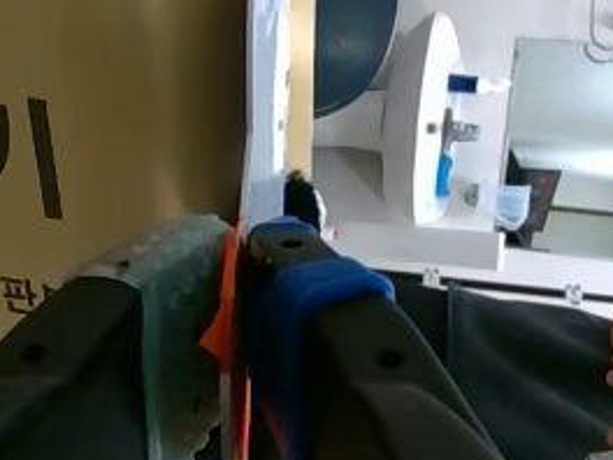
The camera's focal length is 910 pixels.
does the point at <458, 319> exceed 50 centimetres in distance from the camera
Yes

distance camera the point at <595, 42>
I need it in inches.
I'd estimate 108.3 inches.

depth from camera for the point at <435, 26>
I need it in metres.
2.345 metres from the camera.

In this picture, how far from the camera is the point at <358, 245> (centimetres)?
Maybe 255.9 centimetres.

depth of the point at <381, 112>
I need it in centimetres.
Depth: 246.5 centimetres.

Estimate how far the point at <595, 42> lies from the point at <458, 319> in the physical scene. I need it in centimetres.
Roughly 185.1 centimetres in a straight line.

